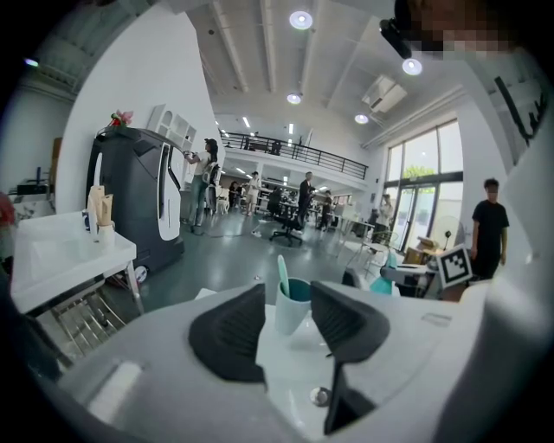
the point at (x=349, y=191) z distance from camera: 652.5 cm
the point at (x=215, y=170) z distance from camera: 198.9 cm
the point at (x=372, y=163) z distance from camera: 507.0 cm
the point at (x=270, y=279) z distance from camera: 118.3 cm
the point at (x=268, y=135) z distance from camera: 697.7 cm
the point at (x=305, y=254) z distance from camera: 199.6 cm
